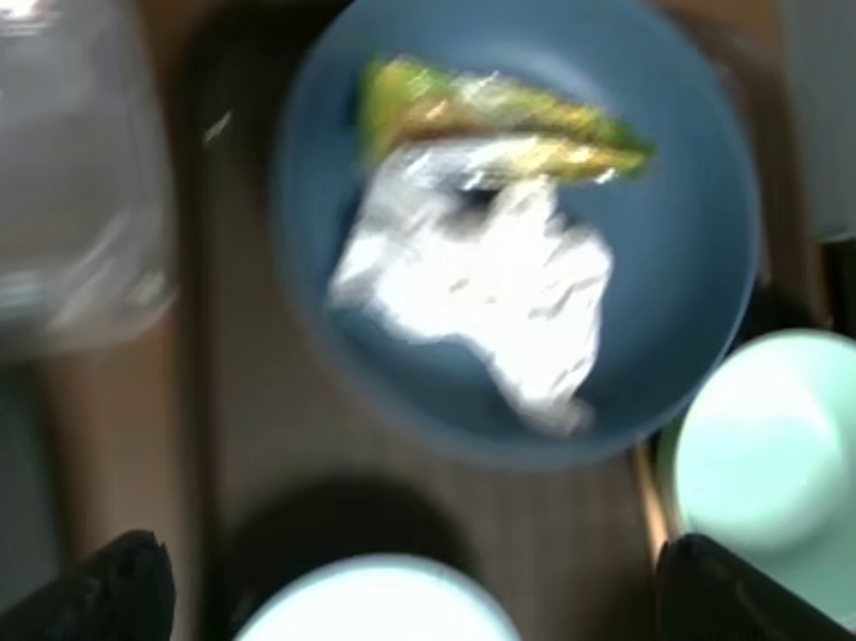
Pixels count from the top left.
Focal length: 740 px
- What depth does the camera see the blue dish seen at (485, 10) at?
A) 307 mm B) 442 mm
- A
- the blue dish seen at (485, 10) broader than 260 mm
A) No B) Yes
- A
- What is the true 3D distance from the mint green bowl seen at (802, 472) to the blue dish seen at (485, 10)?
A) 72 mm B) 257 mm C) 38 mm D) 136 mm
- B
